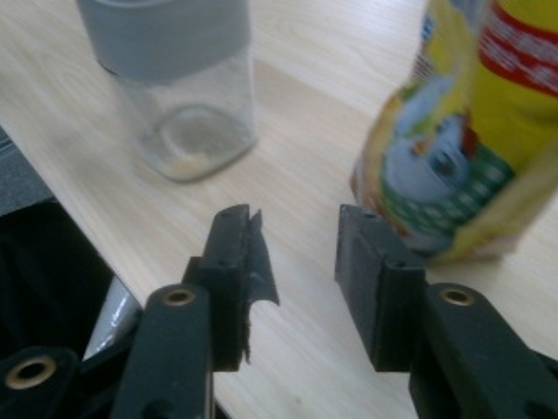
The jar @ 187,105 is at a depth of 191 millimetres.
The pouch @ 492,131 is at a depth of 110 millimetres.
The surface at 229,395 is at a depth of 156 millimetres.
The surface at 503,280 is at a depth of 190 millimetres.
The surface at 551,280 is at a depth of 189 millimetres.
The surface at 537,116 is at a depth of 98 millimetres.
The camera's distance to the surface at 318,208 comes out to 218 millimetres.
